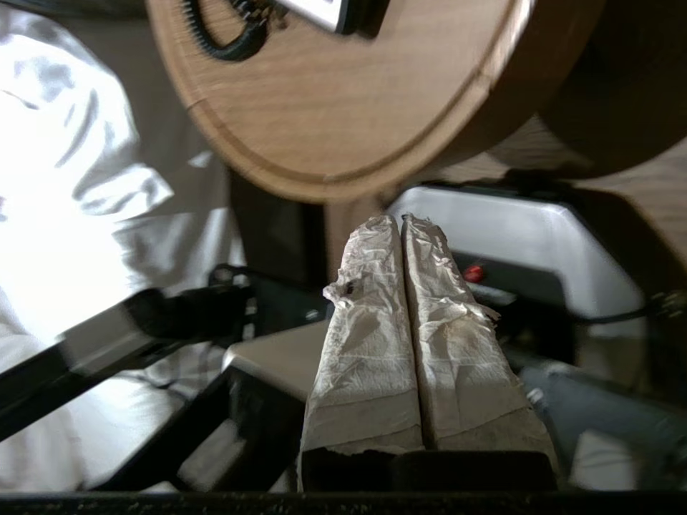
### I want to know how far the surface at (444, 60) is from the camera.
0.291 m.

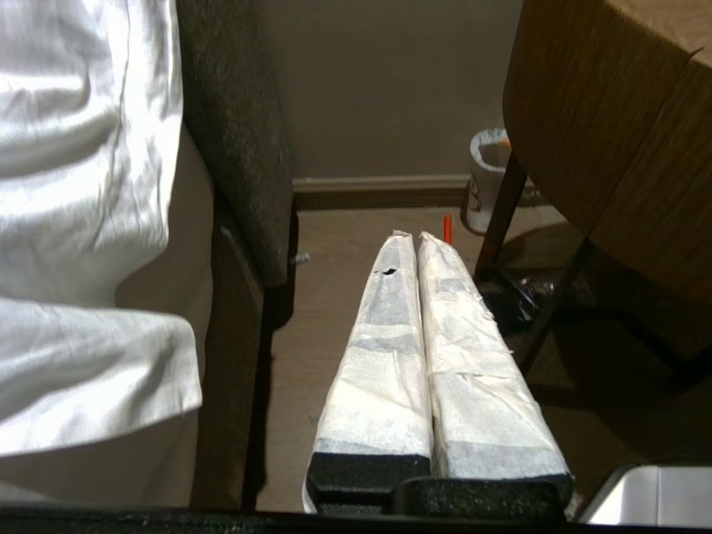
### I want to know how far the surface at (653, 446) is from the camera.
0.730 m.

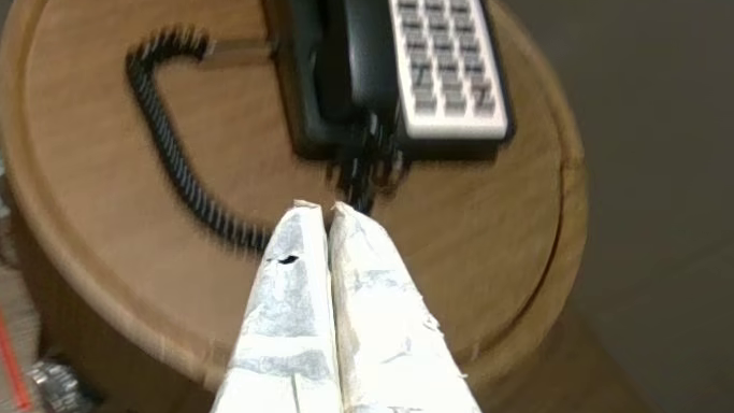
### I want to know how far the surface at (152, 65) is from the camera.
0.438 m.

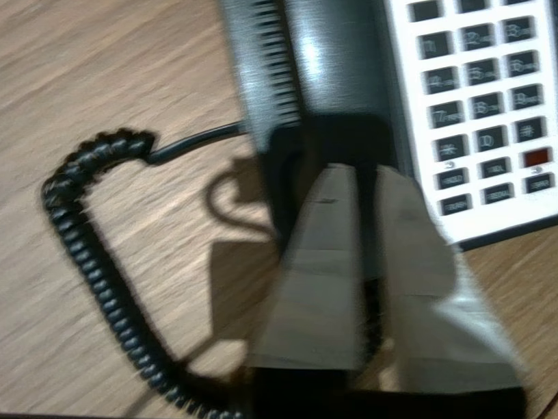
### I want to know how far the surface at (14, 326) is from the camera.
0.234 m.

